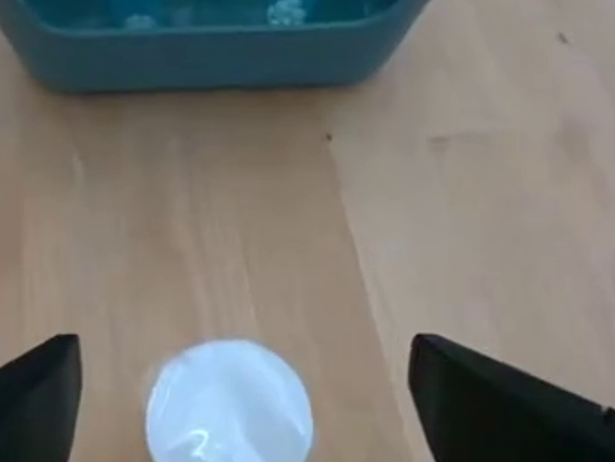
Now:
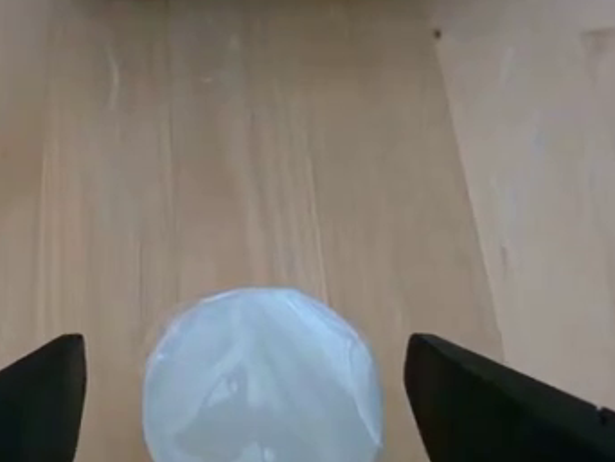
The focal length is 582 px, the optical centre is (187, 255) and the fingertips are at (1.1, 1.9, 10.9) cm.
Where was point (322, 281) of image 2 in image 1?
[256, 331]
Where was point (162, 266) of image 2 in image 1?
[129, 325]
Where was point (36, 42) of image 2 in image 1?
[8, 141]
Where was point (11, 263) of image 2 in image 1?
[1, 330]
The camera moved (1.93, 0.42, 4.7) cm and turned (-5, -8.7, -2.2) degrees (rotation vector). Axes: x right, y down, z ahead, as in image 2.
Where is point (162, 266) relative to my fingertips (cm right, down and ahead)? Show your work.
Match in image 1: (129, 325)
Lens distortion: small
With the camera's turn undone = (129, 325) rotated by (5, 8.7, 2.2) degrees = (216, 273)
Parallax in x = 216 - 162 = 54 px
Pixels from centre = 216 - 187 = 29 px
Depth = (focal length * move right - pixels from centre * move ahead) / parallax = (582 * 1.93 - 29 * 4.7) / 54 = (1123.26 - 136.3) / 54 = 986.96 / 54 = 18.3 cm
Right of the camera = (x - centre x) * depth / focal length = (162 - 187) * 18.3 / 582 = -0.8 cm
Down from the camera = (y - centre y) * depth / focal length = (266 - 255) * 18.3 / 582 = 0.3 cm
Offset = (right, down, depth) - fingertips = (-0.8, 0.3, 18.3) - (1.1, 1.9, 10.9) = (-1.9, -1.6, 7.4) cm
If I closed now, would that point be between the fingertips? no
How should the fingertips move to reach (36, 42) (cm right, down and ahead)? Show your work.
Match in image 1: (8, 141)
Lens distortion: small
With the camera's turn undone = (8, 141) rotated by (5, 8.7, 2.2) degrees = (104, 87)
Parallax in x = 104 - 36 = 68 px
Pixels from centre = 104 - 187 = -83 px
Depth = (focal length * move right - pixels from centre * move ahead) / parallax = (582 * 1.93 - (-83) * 4.7) / 68 = (1123.26 - (-390.1)) / 68 = 1513.36 / 68 = 22.3 cm
Right of the camera = (x - centre x) * depth / focal length = (36 - 187) * 22.3 / 582 = -5.8 cm
Down from the camera = (y - centre y) * depth / focal length = (42 - 255) * 22.3 / 582 = -8.2 cm
Offset = (right, down, depth) - fingertips = (-5.8, -8.2, 22.3) - (1.1, 1.9, 10.9) = (-6.9, -10.1, 11.4) cm
If I closed now, would that point be between the fingertips? no
